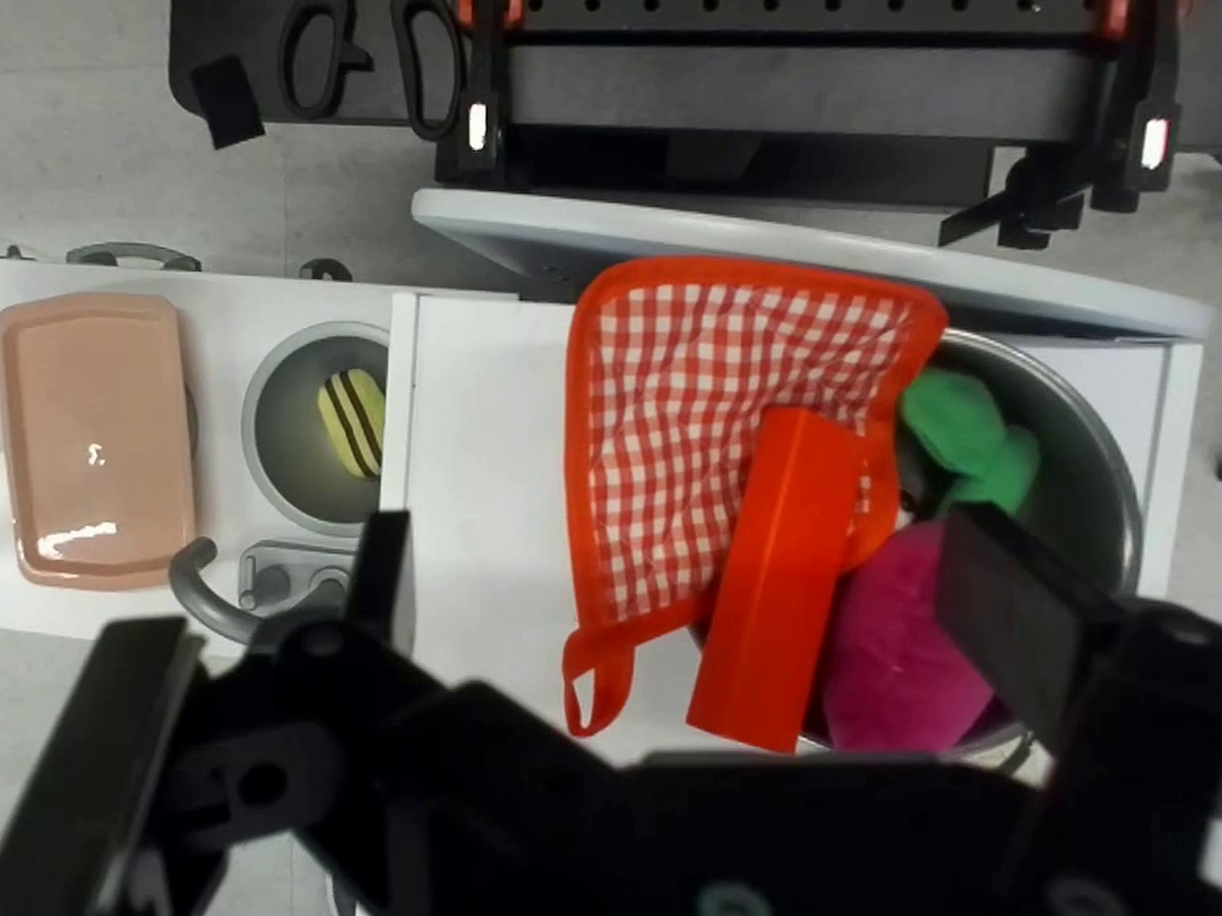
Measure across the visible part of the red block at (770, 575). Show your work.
True size: about 3.1 cm
Opposite edges: (725, 563), (834, 593)
Apparent size = sqrt((834 - 725)^2 + (593 - 563)^2) = 113 px
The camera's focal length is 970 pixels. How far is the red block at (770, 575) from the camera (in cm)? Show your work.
Distance from the camera = focal length * true size / apparent size = 970 * 3.1 / 113 = 26.6 cm
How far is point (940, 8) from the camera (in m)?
0.416
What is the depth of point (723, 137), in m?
0.456
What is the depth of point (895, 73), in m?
0.429
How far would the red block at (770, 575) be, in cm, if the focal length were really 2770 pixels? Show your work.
Distance from the camera = focal length * true size / apparent size = 2770 * 3.1 / 113 = 76.0 cm
